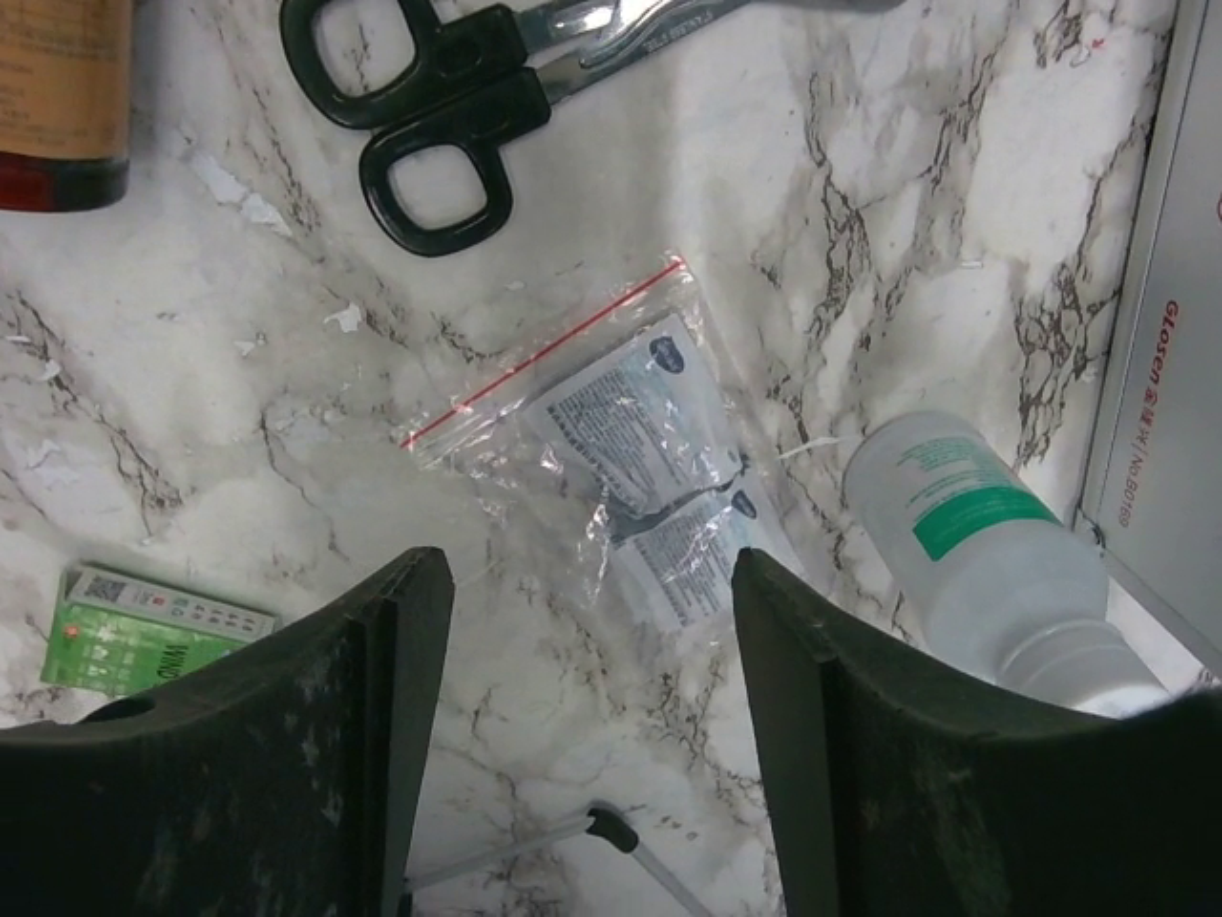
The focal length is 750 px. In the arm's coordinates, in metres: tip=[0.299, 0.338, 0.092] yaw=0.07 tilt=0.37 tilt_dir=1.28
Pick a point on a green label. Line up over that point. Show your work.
Green label: pixel (974, 511)
Where the gripper would land: (561, 406)
Offset right in the image ~ 0.099 m
Offset up in the image ~ -0.014 m
Image right, in the arm's axes = (cos(yaw), sin(yaw)) = (cos(0.07), sin(0.07)) = (0.998, 0.070)
Image up, in the arm's axes = (-sin(yaw), cos(yaw)) = (-0.070, 0.998)
Move = offset right * image right + offset up * image up = 0.099 * (0.998, 0.070) + (-0.014) * (-0.070, 0.998) = (0.100, -0.007) m
New position = tip + move = (0.299, 0.338) + (0.100, -0.007) = (0.399, 0.331) m
Distance to move = sqrt(0.100**2 + (-0.007)**2) = 0.100 m
Lined up to begin with (within 0.02 m)? 0.100 >= 0.02, so no
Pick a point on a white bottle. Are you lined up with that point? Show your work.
White bottle: pixel (1003, 587)
Where the gripper would land: (561, 406)
Offset right in the image ~ 0.096 m
Offset up in the image ~ -0.021 m
Image right, in the arm's axes = (cos(yaw), sin(yaw)) = (cos(0.07), sin(0.07)) = (0.998, 0.070)
Image up, in the arm's axes = (-sin(yaw), cos(yaw)) = (-0.070, 0.998)
Move = offset right * image right + offset up * image up = 0.096 * (0.998, 0.070) + (-0.021) * (-0.070, 0.998) = (0.097, -0.014) m
New position = tip + move = (0.299, 0.338) + (0.097, -0.014) = (0.396, 0.324) m
Distance to move = sqrt(0.097**2 + (-0.014)**2) = 0.098 m
Lined up (within 0.02 m)? 0.098 >= 0.02, so no
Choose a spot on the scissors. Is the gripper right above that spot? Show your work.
Scissors: pixel (468, 94)
Where the gripper would land: (561, 406)
Offset right in the image ~ -0.017 m
Offset up in the image ~ 0.080 m
Image right, in the arm's axes = (cos(yaw), sin(yaw)) = (cos(0.07), sin(0.07)) = (0.998, 0.070)
Image up, in the arm's axes = (-sin(yaw), cos(yaw)) = (-0.070, 0.998)
Move = offset right * image right + offset up * image up = -0.017 * (0.998, 0.070) + 0.080 * (-0.070, 0.998) = (-0.023, 0.079) m
New position = tip + move = (0.299, 0.338) + (-0.023, 0.079) = (0.276, 0.417) m
Distance to move = sqrt((-0.023)**2 + 0.079**2) = 0.082 m
Lined up (within 0.02 m)? 0.082 >= 0.02, so no
